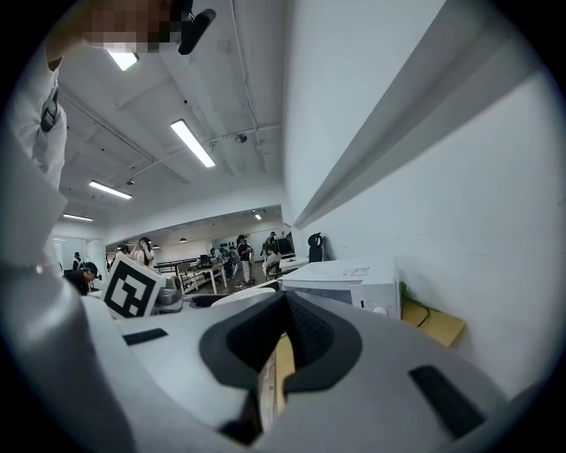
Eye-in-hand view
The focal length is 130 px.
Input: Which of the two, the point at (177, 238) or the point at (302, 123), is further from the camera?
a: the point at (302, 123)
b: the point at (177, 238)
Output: b
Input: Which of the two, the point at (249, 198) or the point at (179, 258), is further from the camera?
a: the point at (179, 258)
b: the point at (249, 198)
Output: a
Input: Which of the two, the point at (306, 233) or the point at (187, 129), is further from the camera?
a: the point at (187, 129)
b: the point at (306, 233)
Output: b
